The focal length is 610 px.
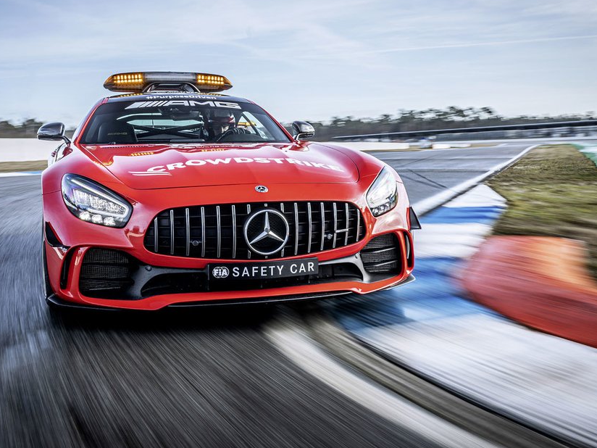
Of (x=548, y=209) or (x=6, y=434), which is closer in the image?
(x=6, y=434)

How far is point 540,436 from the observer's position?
6.18ft

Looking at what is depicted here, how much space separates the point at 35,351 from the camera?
256 cm

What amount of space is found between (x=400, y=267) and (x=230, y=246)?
977mm

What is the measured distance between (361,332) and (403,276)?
542 millimetres

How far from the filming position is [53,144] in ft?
73.8

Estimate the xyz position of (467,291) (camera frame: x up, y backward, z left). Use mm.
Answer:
(-379, -3504, -955)

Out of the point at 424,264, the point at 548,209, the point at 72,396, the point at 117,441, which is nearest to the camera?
the point at 117,441

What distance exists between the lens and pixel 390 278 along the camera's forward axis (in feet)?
10.5

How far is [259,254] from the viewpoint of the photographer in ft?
9.18

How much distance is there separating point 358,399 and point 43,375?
1198 millimetres

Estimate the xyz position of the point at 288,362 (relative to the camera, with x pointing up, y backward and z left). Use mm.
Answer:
(-554, -2449, 40)

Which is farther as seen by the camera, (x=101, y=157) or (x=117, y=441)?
(x=101, y=157)

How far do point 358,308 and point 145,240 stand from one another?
1.17 meters

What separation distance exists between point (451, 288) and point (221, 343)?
1.52 m

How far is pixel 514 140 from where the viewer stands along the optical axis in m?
40.7

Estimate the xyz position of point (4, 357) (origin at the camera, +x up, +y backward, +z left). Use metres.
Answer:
(-0.56, -2.50, 1.23)

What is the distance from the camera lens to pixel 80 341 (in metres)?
2.68

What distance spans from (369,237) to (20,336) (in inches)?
68.4

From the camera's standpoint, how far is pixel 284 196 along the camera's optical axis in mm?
2900

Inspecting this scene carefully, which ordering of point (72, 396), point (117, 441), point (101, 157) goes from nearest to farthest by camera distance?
1. point (117, 441)
2. point (72, 396)
3. point (101, 157)

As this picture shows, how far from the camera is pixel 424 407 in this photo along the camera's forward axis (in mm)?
2056
